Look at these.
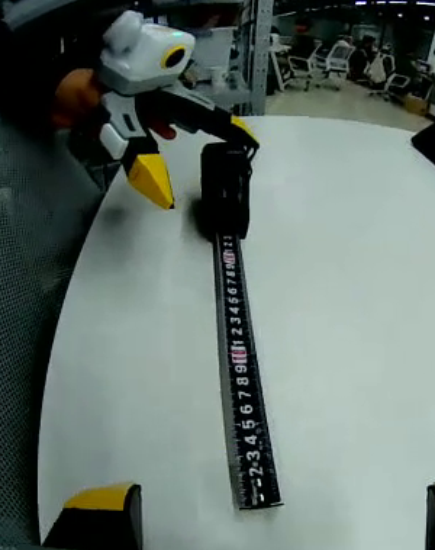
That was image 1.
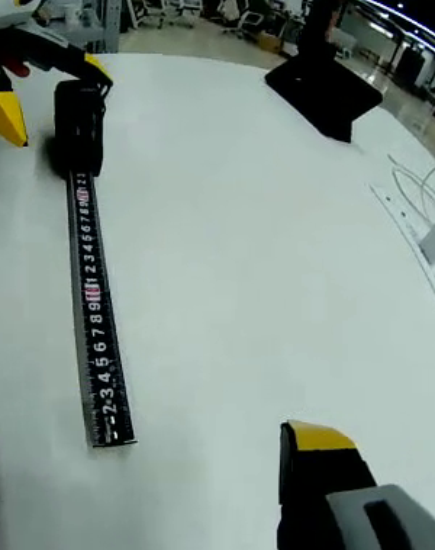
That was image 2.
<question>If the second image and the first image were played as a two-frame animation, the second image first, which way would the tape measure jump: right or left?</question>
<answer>right</answer>
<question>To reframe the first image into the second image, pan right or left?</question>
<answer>right</answer>
